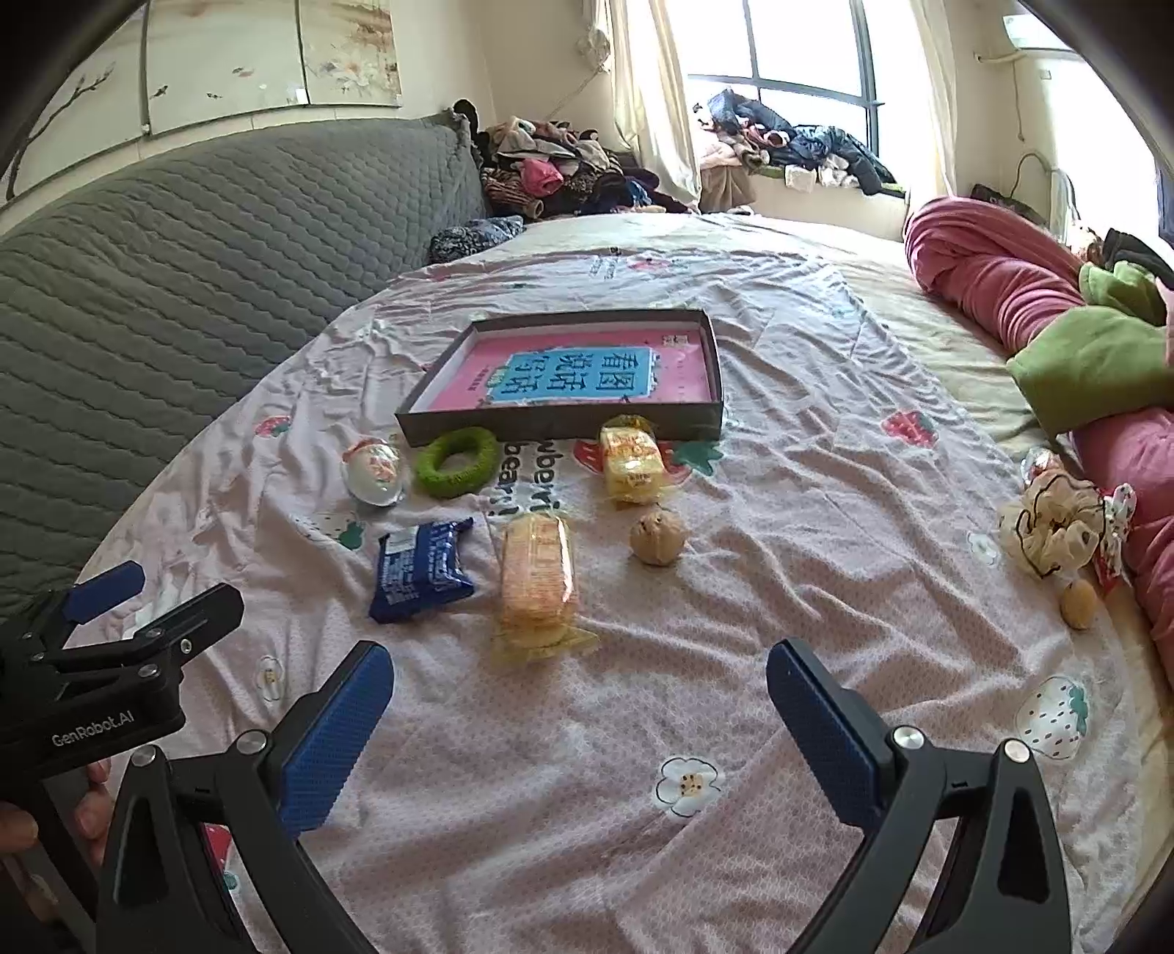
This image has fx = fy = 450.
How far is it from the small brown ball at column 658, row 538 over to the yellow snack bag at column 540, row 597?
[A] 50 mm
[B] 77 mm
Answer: [B]
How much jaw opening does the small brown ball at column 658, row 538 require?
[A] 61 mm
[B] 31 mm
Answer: [B]
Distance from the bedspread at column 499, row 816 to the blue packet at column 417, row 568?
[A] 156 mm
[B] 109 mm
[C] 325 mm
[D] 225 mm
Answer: [A]
